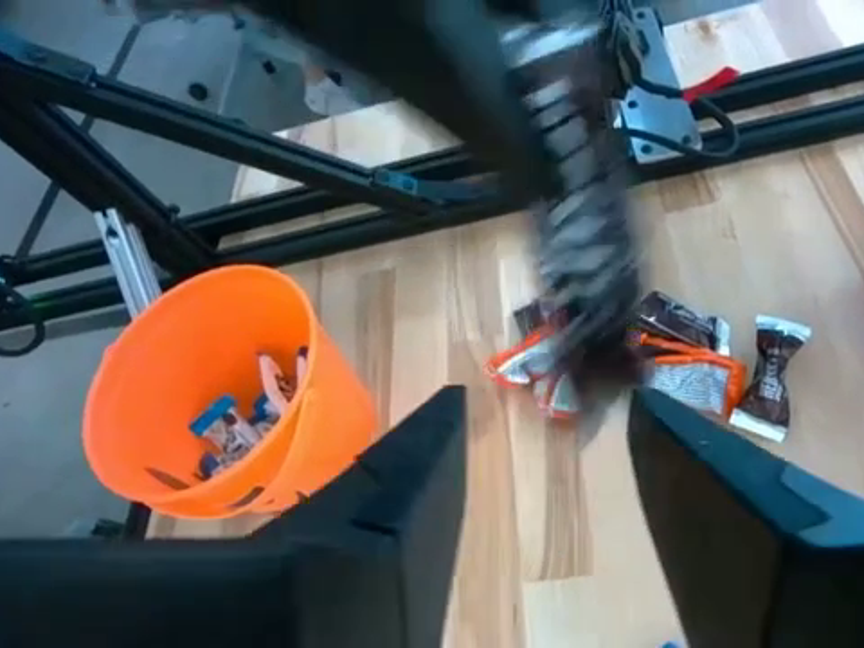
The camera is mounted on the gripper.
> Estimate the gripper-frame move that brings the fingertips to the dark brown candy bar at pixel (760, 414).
136 mm right, 115 mm down and 203 mm forward
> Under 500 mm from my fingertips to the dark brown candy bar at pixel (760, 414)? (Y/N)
Y
